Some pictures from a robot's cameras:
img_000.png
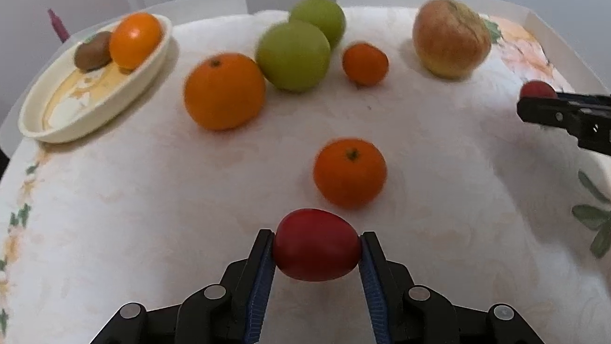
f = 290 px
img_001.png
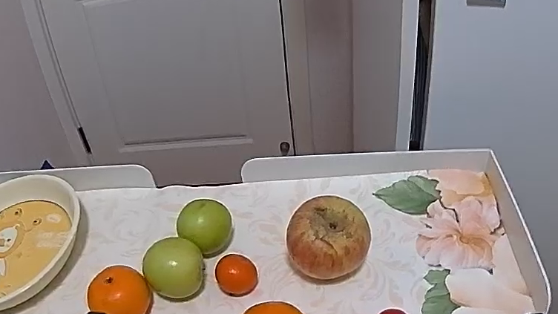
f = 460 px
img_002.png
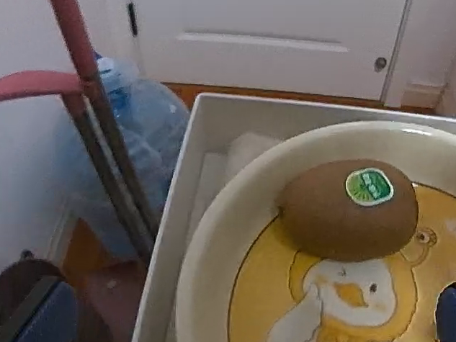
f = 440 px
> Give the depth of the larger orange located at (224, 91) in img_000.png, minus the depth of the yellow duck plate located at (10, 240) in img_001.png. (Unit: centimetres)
-26.9 cm.
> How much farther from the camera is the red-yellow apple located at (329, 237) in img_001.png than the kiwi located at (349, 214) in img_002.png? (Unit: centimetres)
17.6 cm.
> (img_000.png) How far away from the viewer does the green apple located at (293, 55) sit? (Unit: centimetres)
Around 18.1 cm.
